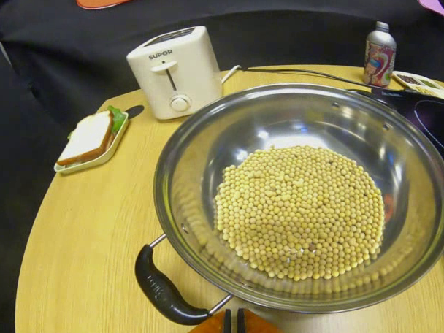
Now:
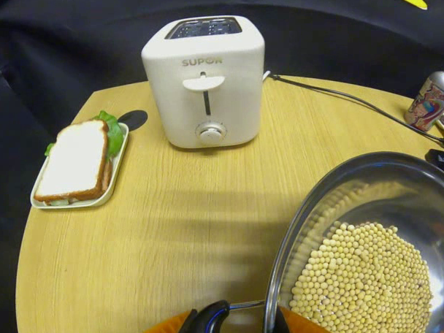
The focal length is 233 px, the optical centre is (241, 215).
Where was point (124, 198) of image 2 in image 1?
[121, 157]
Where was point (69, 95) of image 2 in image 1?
[84, 101]
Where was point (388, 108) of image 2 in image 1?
[347, 76]
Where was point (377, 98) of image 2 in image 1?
[339, 71]
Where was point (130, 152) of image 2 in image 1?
[129, 130]
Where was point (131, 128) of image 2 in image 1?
[131, 115]
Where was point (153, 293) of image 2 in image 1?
[129, 211]
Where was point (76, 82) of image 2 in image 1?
[89, 91]
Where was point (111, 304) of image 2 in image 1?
[97, 225]
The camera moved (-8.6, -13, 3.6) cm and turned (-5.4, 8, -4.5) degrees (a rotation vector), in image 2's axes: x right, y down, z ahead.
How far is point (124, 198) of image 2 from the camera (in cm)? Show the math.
Same point in image 1: (121, 157)
Lens distortion: too large to triangulate
Depth ≈ 25.2 cm
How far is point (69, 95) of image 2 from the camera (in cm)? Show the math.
Same point in image 1: (84, 101)
Lens distortion: too large to triangulate
Depth ≈ 35.5 cm
